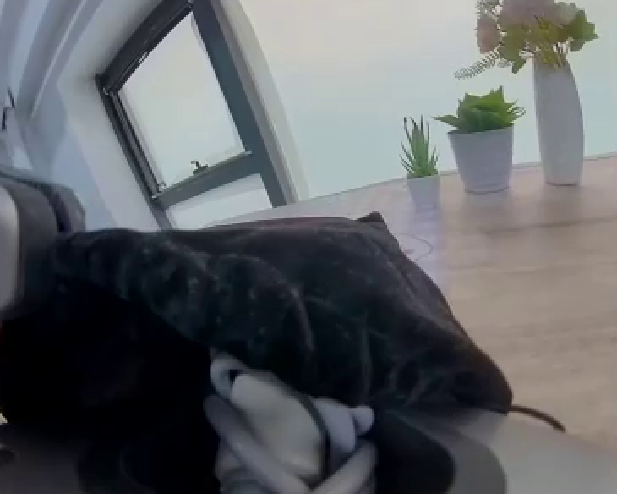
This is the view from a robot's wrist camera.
Query: Please tell me the depth of point (288, 119) as seen from the camera. Answer in a sentence.
Result: The z-distance from the camera to point (288, 119) is 1022 millimetres.
Query: Where along the depth axis is point (132, 176), counting from the camera? Answer in a sentence.
Result: From the lens, point (132, 176) is about 1374 millimetres away.
Query: Could you work out the distance between point (325, 105) and point (435, 53)? Answer in a sentence.
Result: The vector from point (325, 105) to point (435, 53) has a length of 441 millimetres.
Query: Can you see whether point (98, 92) or point (325, 105) is farther from the camera? Answer in a sentence.
Result: Between point (98, 92) and point (325, 105), the more distant from the lens is point (98, 92).
Query: Is point (283, 100) out past 500 millimetres from the camera? Answer yes or no.
Result: yes
Query: Quick one: depth of point (435, 53)? Answer in a sentence.
Result: The estimated depth of point (435, 53) from the camera is 710 millimetres.
